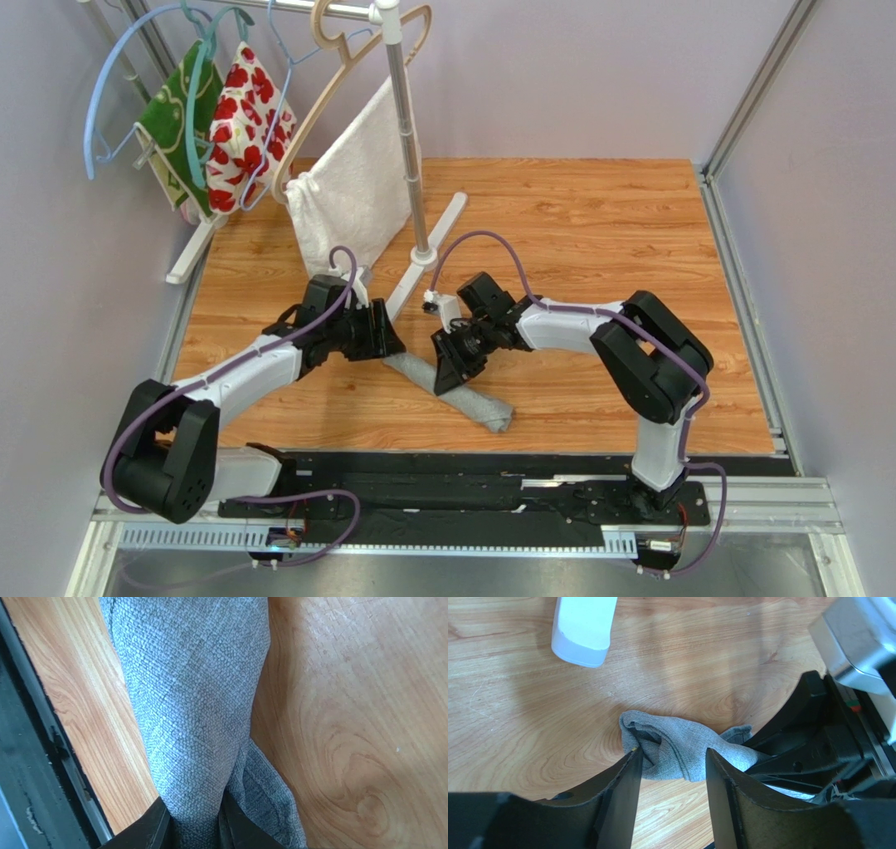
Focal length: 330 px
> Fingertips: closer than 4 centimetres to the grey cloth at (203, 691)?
No.
